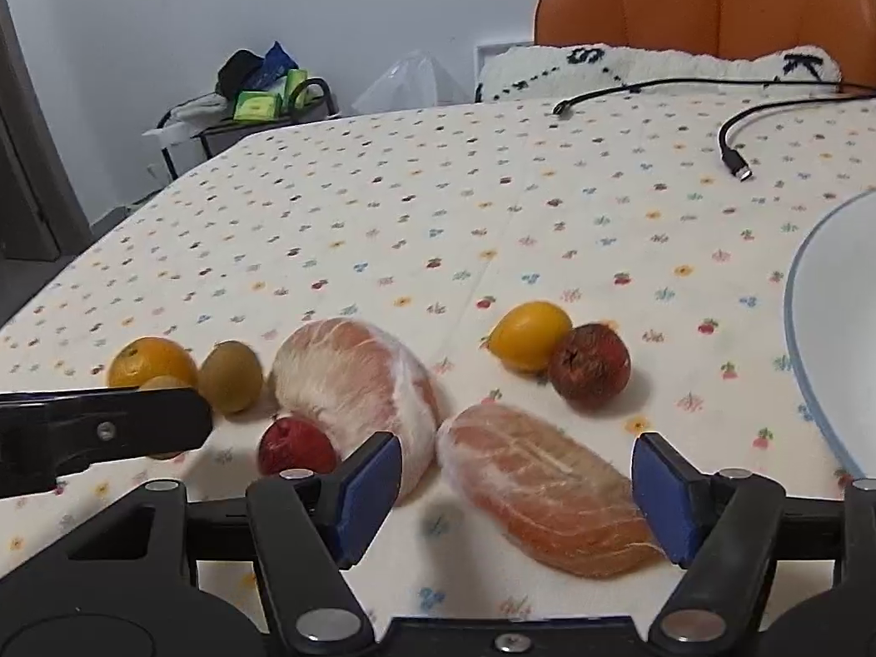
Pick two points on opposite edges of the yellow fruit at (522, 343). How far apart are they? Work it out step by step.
Actual span ≈ 2.6 cm
Endpoints: (507, 367), (550, 303)
Span in pixels = √((550 − 507)² + (367 − 303)²) = 77 px
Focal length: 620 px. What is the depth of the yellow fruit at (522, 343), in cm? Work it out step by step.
Depth = focal length × actual span / span in pixels = 620 × 2.6 / 77 = 20.9 cm
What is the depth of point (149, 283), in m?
0.326
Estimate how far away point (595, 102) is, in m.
0.450
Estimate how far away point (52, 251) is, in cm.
232.3
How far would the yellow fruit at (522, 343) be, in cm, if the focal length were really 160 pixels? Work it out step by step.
Depth = focal length × actual span / span in pixels = 160 × 2.6 / 77 = 5.4 cm
